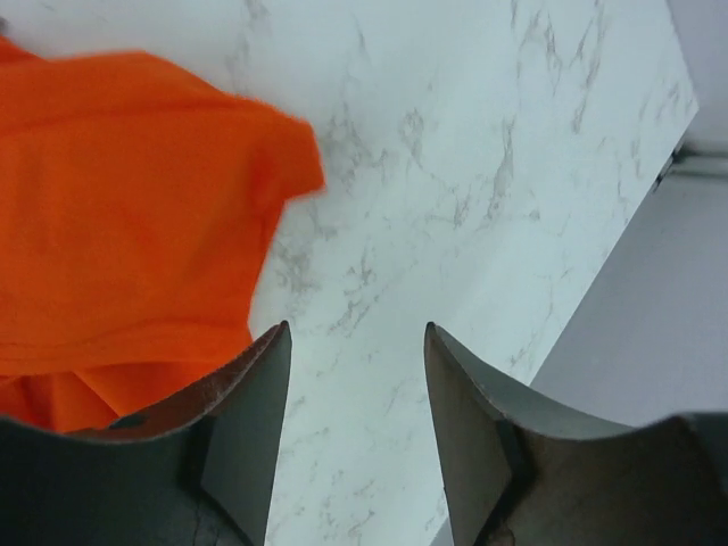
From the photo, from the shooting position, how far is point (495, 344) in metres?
0.35

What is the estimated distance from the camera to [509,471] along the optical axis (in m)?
0.07

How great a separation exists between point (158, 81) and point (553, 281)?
1.035ft

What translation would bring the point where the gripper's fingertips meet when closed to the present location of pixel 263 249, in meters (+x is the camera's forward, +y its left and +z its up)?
(0.069, 0.046, 0.033)

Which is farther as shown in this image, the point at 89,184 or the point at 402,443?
the point at 402,443

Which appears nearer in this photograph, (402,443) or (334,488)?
(334,488)

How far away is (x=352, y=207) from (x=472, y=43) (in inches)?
4.77

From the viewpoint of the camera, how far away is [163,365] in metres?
0.20

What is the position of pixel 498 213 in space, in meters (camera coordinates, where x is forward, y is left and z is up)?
(0.308, -0.095, 0.042)

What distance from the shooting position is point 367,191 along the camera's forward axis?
25.0 cm

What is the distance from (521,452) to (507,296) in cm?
29.0

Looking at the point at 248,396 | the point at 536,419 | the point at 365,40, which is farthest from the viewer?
the point at 365,40

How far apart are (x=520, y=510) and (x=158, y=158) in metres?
0.16

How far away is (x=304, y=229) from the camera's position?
0.24 metres

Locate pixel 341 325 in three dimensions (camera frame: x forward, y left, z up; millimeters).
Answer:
(266, 12, -31)

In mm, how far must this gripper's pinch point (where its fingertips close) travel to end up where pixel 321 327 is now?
112

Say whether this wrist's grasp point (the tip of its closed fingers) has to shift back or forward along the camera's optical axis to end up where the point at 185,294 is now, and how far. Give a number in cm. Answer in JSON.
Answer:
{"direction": "forward", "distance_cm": 4.4}

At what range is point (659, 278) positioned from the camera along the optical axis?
1.390 feet

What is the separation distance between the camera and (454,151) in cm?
27.4

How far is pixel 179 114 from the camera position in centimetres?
16.5

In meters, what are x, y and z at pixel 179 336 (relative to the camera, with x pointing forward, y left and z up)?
(0.196, 0.081, -0.028)

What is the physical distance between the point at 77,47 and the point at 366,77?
128 mm

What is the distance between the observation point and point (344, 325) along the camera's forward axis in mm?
267

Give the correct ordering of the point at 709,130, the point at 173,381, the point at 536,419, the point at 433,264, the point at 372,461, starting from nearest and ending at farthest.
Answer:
1. the point at 536,419
2. the point at 173,381
3. the point at 433,264
4. the point at 372,461
5. the point at 709,130

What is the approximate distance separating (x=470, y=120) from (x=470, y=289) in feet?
0.37

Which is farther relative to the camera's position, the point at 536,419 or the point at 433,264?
the point at 433,264

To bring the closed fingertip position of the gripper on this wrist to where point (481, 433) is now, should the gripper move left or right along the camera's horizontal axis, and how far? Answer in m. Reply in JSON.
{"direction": "right", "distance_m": 0.024}
